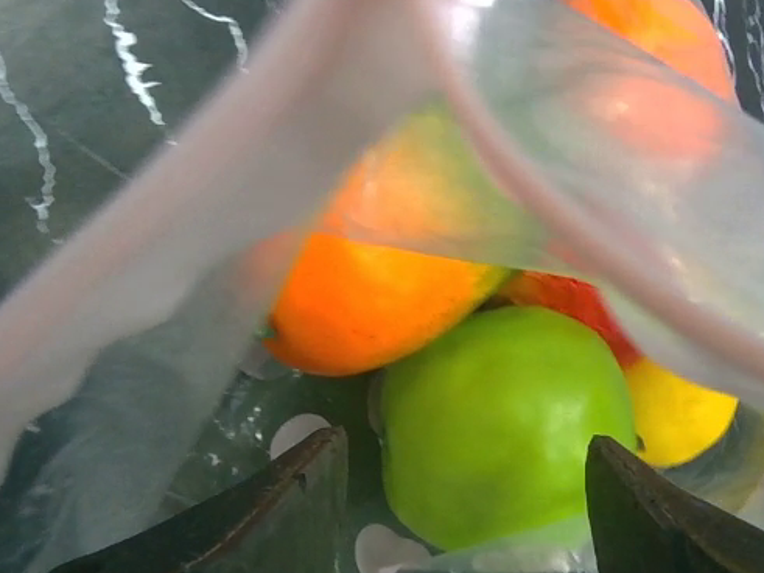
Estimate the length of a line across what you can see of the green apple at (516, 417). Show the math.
Actual size ≈ 7.1 cm
Edges: (383, 454), (626, 388)
Apparent size = sqrt((626 - 383)^2 + (454 - 388)^2) = 252 px
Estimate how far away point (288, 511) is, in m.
0.10
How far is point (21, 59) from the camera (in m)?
0.14
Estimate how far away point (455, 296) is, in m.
0.17
